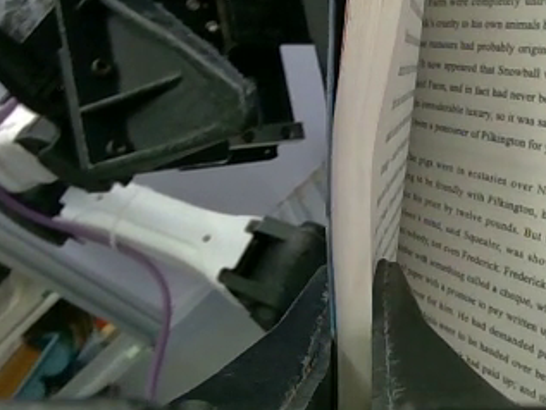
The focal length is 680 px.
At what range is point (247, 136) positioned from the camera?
29.9 cm

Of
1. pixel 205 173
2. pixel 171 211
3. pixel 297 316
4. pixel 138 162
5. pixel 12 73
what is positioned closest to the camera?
pixel 297 316

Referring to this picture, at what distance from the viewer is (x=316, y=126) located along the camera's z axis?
817 mm

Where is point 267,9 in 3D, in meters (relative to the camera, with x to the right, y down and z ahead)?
(-0.002, -0.088, 0.310)

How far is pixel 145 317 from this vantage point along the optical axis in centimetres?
85.5

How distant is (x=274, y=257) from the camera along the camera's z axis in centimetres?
52.2

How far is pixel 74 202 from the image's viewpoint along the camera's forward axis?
622 mm

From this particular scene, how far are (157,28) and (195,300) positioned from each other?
0.66 metres

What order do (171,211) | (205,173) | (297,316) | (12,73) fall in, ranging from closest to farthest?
(297,316), (12,73), (171,211), (205,173)

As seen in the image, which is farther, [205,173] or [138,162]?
[205,173]

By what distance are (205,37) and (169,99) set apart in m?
0.09

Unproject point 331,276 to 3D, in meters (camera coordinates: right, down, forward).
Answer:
(0.011, 0.013, 0.124)

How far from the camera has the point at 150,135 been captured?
0.24 meters

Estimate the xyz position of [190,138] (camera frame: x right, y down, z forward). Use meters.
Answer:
(-0.026, -0.021, 0.224)

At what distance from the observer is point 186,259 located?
1.832 feet

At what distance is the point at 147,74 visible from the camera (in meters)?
0.24

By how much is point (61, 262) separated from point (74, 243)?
26mm

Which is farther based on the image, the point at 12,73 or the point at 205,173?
the point at 205,173

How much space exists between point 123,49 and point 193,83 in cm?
4.6

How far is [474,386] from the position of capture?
7.8 cm

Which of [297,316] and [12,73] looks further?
[12,73]

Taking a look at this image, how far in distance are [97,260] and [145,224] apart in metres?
0.28

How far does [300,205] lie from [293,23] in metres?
0.51
